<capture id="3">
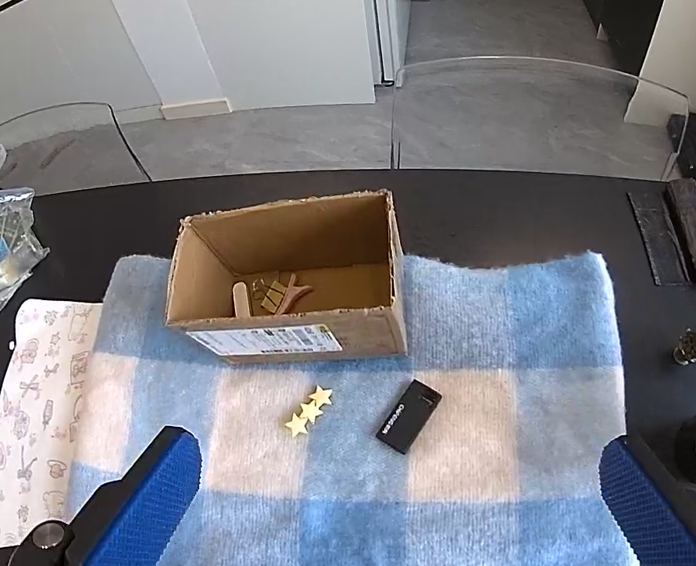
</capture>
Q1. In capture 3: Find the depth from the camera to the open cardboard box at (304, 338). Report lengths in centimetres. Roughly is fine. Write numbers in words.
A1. Forty-one centimetres.

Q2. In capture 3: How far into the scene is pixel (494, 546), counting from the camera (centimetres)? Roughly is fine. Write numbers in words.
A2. Thirty-seven centimetres.

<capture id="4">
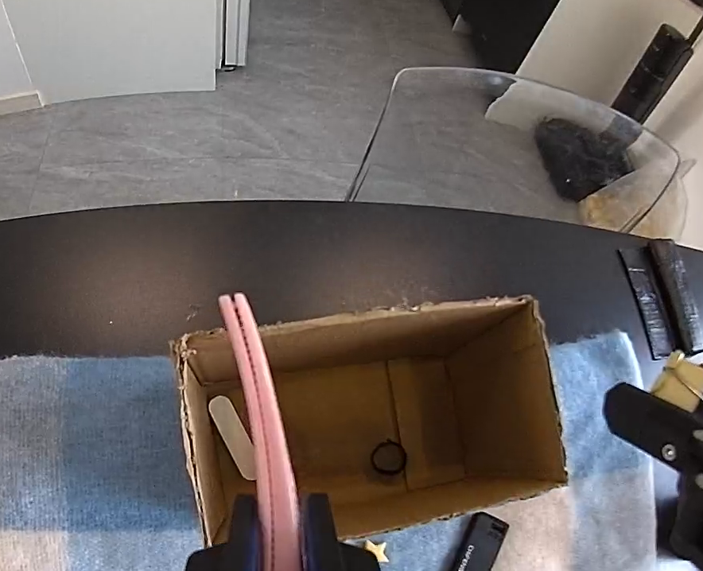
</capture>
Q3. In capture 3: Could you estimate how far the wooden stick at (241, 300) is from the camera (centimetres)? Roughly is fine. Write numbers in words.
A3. Fifty-one centimetres.

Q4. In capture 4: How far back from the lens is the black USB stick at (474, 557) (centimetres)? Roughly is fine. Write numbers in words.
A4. Thirty-two centimetres.

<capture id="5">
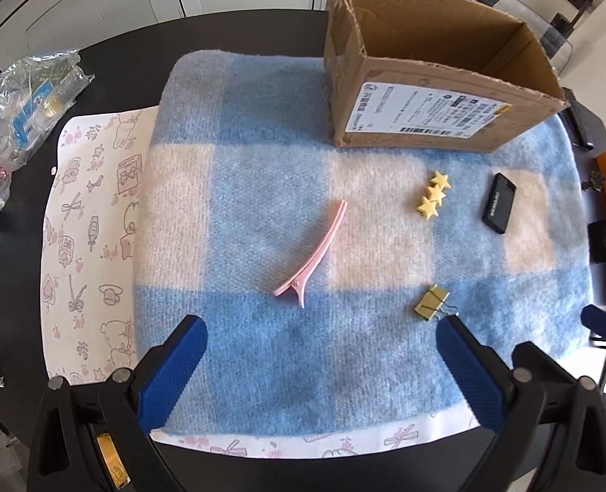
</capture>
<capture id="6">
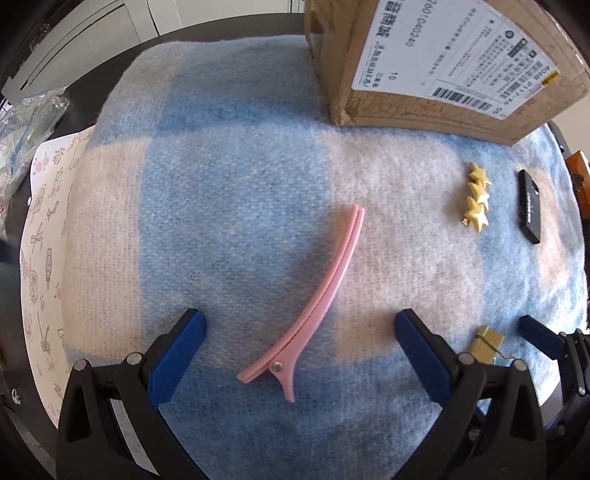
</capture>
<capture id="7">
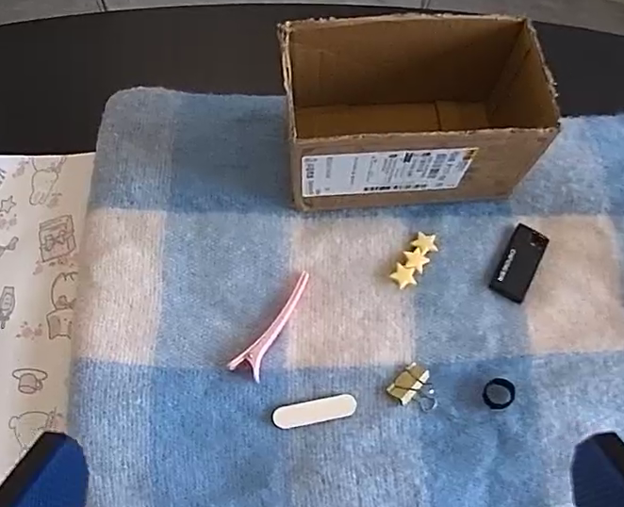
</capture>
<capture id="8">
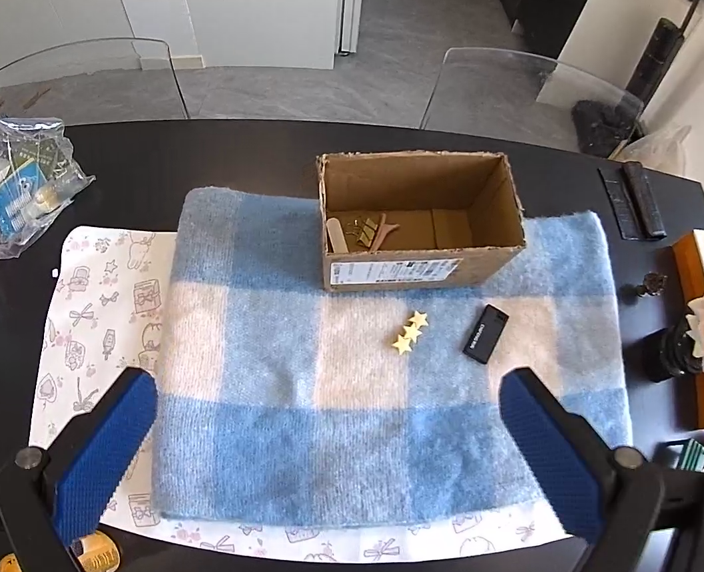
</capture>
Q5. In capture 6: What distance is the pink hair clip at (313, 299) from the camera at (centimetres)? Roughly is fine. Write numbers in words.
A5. Ten centimetres.

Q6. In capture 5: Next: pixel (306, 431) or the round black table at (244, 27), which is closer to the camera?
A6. Pixel (306, 431).

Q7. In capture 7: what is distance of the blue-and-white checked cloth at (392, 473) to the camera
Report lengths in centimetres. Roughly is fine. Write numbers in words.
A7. Forty-one centimetres.

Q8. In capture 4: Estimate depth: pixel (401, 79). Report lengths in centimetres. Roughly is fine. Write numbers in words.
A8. Forty-three centimetres.

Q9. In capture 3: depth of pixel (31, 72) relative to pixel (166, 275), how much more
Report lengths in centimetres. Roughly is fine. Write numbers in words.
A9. One hundred eleven centimetres.

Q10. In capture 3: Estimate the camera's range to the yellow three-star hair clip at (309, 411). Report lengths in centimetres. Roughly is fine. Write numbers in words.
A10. Forty-five centimetres.

